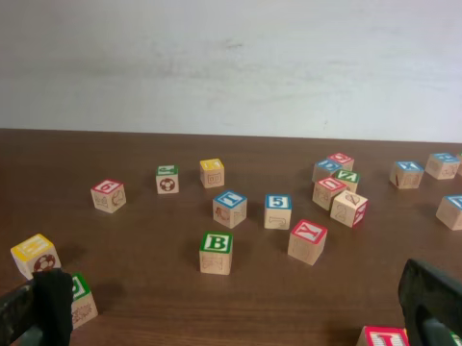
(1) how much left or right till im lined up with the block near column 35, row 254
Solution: Left: 7.2 inches.
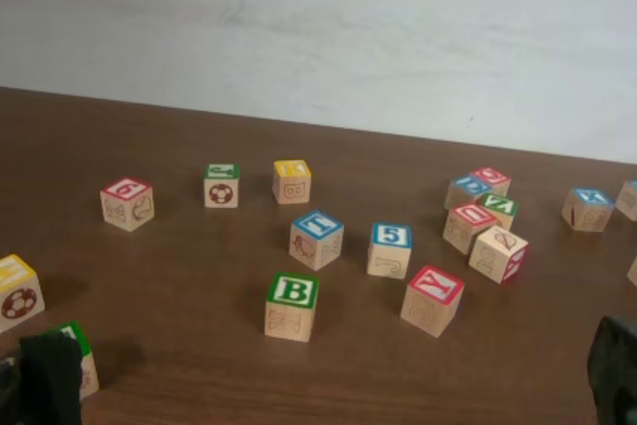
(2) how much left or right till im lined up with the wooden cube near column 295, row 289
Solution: Left: 0.6 inches.
